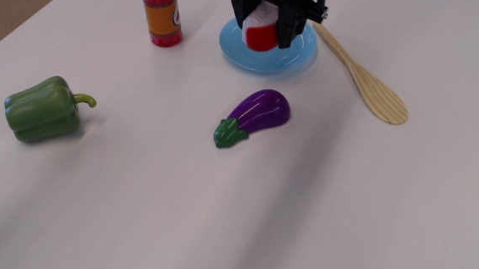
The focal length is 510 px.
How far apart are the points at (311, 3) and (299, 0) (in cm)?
1.3
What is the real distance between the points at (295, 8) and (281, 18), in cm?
1.7
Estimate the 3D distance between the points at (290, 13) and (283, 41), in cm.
3.6
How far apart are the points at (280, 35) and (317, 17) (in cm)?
4.0
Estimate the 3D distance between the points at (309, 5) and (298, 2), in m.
0.010
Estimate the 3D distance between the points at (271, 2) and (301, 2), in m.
0.029
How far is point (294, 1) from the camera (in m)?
0.399
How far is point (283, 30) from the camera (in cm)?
41.9
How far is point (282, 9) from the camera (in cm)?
40.1
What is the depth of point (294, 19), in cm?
40.4
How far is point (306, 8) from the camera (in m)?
0.399
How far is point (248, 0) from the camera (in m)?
0.440
